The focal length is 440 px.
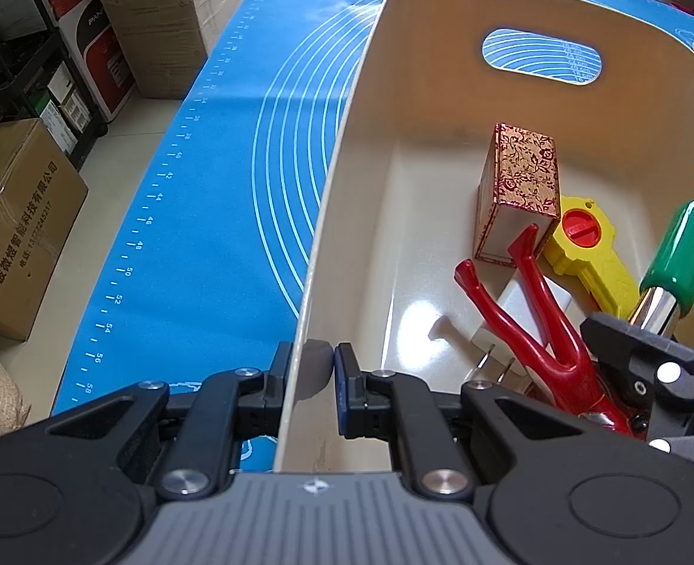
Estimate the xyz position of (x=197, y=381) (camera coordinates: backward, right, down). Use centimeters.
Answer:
(-23.1, -8.2, 5.6)

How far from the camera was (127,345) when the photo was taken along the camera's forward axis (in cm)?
24.1

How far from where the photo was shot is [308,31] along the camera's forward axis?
0.379 metres

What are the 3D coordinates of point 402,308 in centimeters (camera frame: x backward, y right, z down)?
(-24.5, 3.1, 1.5)

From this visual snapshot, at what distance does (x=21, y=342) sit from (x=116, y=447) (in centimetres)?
91.4

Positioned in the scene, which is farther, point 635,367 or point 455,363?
point 455,363

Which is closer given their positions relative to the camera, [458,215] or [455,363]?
[455,363]

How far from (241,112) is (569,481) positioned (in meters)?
0.338

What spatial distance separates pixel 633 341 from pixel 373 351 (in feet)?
0.442

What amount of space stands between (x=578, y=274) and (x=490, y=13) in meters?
0.163

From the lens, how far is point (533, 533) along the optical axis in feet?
0.160

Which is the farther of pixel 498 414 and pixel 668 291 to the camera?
pixel 668 291

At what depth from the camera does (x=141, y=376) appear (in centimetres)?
23.3

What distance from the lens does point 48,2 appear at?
648 millimetres

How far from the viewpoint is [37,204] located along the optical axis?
729 mm

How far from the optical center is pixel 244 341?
0.794ft

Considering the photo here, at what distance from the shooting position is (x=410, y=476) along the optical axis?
0.064 meters

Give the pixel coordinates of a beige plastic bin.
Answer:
(358, 145)
